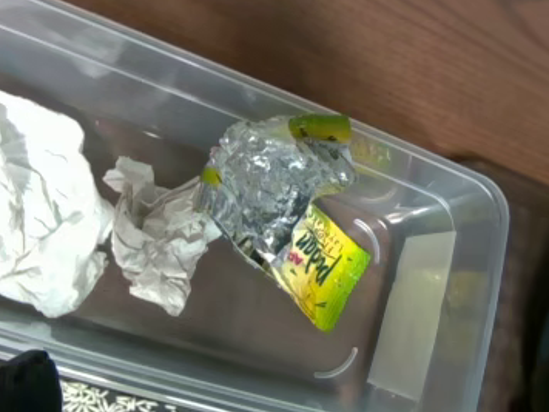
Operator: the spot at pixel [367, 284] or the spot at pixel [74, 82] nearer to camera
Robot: The spot at pixel [74, 82], it seems.
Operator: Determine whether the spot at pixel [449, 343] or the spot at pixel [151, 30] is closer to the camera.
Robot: It looks like the spot at pixel [449, 343] is nearer.
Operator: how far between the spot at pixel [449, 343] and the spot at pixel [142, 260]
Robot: Best guess: 15.6cm.
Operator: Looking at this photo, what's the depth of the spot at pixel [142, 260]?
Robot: Approximately 25.4cm.
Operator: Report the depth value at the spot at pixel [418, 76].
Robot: Maybe 35.6cm.
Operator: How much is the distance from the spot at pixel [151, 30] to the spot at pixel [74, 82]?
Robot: roughly 7.4cm
